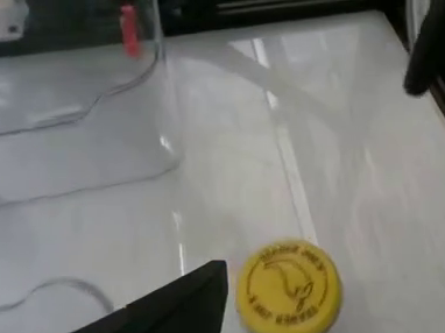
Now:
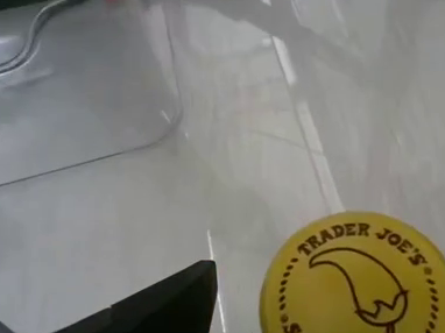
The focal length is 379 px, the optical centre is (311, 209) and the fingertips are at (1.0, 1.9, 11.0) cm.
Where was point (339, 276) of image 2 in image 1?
[279, 273]
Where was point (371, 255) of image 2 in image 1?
[297, 264]
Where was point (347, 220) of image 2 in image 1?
[287, 243]
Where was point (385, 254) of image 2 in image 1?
[304, 264]
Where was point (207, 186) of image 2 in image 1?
[198, 210]
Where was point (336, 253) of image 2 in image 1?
[279, 261]
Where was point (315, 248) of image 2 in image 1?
[268, 258]
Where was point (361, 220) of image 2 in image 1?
[295, 244]
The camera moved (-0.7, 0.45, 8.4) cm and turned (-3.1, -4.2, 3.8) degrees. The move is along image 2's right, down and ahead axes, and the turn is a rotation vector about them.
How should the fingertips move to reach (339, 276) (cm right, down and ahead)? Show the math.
Same point in image 1: (279, 273)
Lens distortion: small
Corrected for the turn = (279, 273) rotated by (3.1, 4.2, -3.8) degrees = (311, 253)
Shift in x = 311 - 339 = -28 px
Pixels from centre = 311 - 311 = 0 px
Depth = (focal length * move right - pixels from centre * move ahead) / shift = (379 * (-0.7) - 0 * 8.4) / (-28) = (-265.3 - 0) / (-28) = -265.3 / (-28) = 9.5 cm
Right of the camera = (x - centre x) * depth / focal length = (339 - 311) * 9.5 / 379 = 0.7 cm
Down from the camera = (y - centre y) * depth / focal length = (276 - 209) * 9.5 / 379 = 1.7 cm
Offset = (right, down, depth) - fingertips = (0.7, 1.7, 9.5) - (1.0, 1.9, 11.0) = (-0.3, -0.2, -1.5) cm
Would closing now pinch that exact spot? yes
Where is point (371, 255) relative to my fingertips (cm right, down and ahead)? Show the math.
Same point in image 1: (297, 264)
Lens distortion: small
Corrected for the turn = (297, 264) rotated by (3.1, 4.2, -3.8) degrees = (328, 243)
Shift in x = 328 - 371 = -43 px
Pixels from centre = 328 - 311 = 17 px
Depth = (focal length * move right - pixels from centre * move ahead) / shift = (379 * (-0.7) - 17 * 8.4) / (-43) = (-265.3 - 142.8) / (-43) = -408.1 / (-43) = 9.5 cm
Right of the camera = (x - centre x) * depth / focal length = (371 - 311) * 9.5 / 379 = 1.5 cm
Down from the camera = (y - centre y) * depth / focal length = (255 - 209) * 9.5 / 379 = 1.2 cm
Offset = (right, down, depth) - fingertips = (1.5, 1.2, 9.5) - (1.0, 1.9, 11.0) = (0.5, -0.7, -1.5) cm
Would closing now pinch that exact spot? maybe
